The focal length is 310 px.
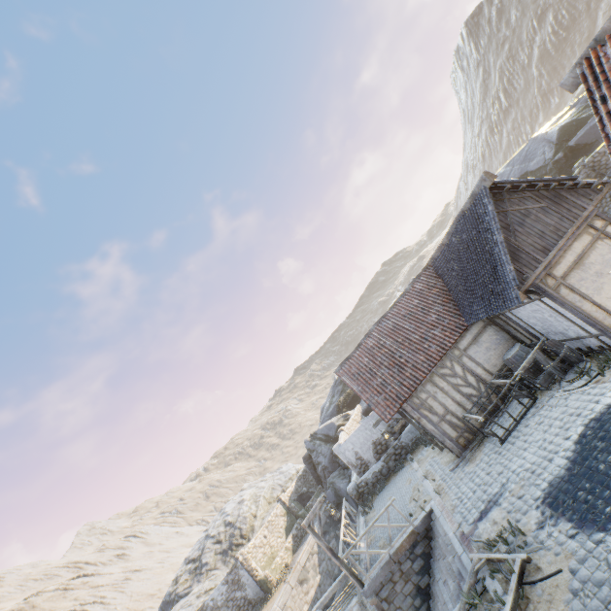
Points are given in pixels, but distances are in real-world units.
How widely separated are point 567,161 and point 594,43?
2013 cm

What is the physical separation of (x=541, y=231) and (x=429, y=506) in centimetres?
1037

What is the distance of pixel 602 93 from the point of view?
20.0ft

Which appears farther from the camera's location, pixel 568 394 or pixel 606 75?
pixel 568 394

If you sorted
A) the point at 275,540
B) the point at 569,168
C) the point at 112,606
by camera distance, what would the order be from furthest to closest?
the point at 112,606 > the point at 275,540 > the point at 569,168

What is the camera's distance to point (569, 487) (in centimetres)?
710

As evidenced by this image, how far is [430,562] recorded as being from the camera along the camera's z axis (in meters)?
11.2

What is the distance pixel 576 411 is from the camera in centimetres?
872

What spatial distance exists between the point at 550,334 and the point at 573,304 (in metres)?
2.40

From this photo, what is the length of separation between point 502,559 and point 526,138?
95865 mm

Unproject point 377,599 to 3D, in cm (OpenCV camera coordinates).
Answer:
(261, 1069, 1131)

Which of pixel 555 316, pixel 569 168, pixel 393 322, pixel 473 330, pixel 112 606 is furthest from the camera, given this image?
pixel 112 606

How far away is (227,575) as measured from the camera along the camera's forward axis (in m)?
21.7

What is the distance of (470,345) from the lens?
13101 millimetres

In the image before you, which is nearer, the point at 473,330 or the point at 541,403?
the point at 541,403

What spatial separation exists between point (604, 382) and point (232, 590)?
25430 mm

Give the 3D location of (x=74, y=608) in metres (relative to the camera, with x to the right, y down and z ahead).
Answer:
(-33.61, 44.10, 45.03)

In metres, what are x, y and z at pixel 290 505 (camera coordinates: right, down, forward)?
(-1.27, 17.60, 27.34)

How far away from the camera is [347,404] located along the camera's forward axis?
3402 centimetres

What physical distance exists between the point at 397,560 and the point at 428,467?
4.14 metres

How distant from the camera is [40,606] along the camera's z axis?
48.3 meters

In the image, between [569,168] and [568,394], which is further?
[569,168]

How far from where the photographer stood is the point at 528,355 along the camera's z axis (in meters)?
11.7
